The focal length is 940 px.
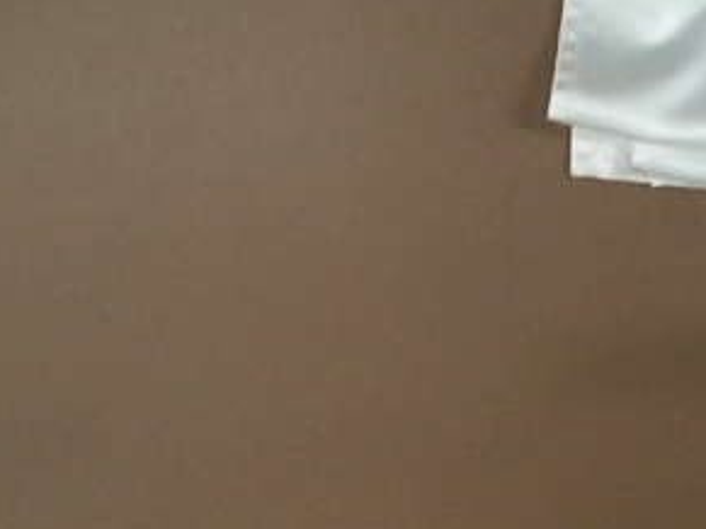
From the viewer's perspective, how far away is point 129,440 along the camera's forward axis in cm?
60.2

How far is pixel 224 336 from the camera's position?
58.1 centimetres

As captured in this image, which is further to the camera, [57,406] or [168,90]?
[57,406]

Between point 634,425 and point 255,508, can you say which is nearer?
point 634,425

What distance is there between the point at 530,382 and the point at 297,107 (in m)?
0.21

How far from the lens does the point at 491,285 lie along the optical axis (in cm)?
54.9

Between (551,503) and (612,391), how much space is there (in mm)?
81

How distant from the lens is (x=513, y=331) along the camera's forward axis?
551 millimetres

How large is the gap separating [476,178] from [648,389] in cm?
16.2

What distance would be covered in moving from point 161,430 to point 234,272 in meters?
0.11

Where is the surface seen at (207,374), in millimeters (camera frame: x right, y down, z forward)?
(-88, 69, 586)

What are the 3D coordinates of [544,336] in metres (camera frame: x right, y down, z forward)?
(0.114, 0.042, 0.549)

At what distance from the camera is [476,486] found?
0.57 metres

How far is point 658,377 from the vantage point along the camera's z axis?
0.54 meters

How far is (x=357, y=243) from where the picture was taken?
558 millimetres

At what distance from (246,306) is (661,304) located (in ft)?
0.81

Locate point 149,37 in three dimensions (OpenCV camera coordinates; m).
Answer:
(-0.113, -0.127, 0.559)

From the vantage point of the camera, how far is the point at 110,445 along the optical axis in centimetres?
60.4

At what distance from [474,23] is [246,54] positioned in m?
0.13

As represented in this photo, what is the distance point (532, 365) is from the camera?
0.55m

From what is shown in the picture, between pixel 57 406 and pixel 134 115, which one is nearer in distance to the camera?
pixel 134 115
